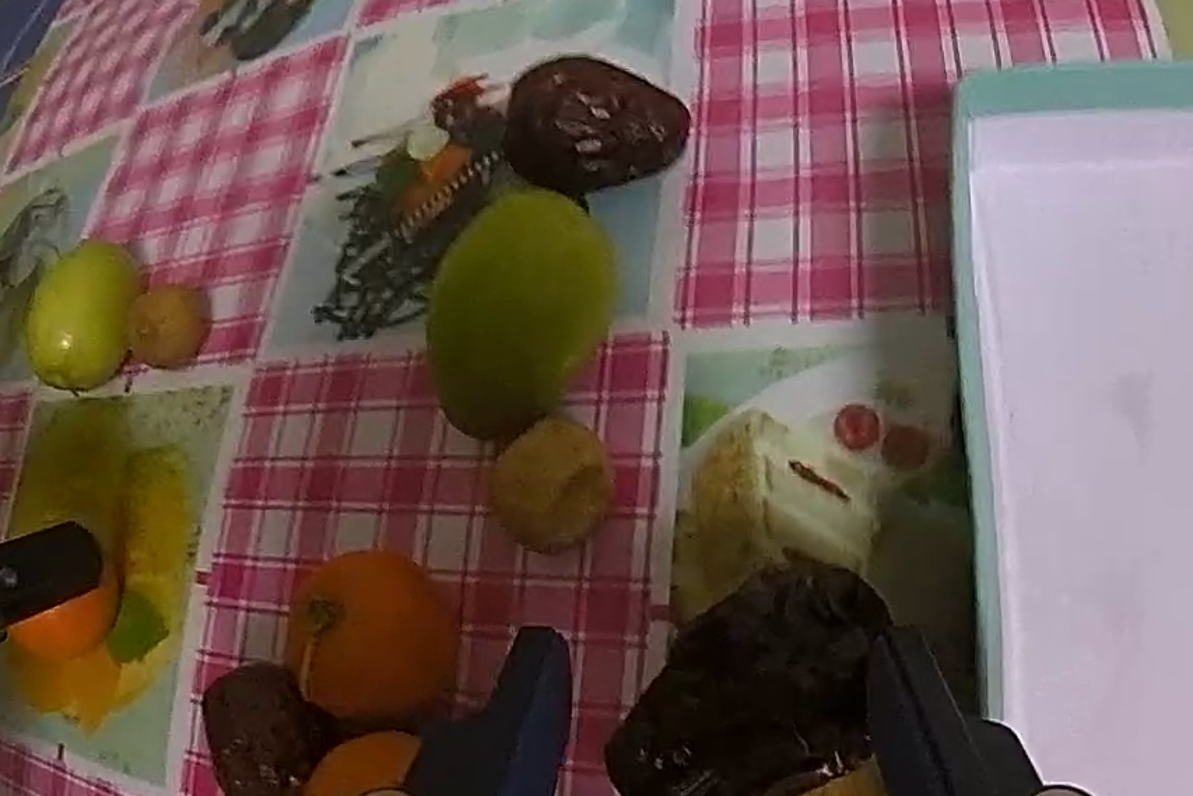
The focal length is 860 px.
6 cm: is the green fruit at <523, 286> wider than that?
no
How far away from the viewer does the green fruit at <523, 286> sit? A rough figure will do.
It's about 16 cm away.
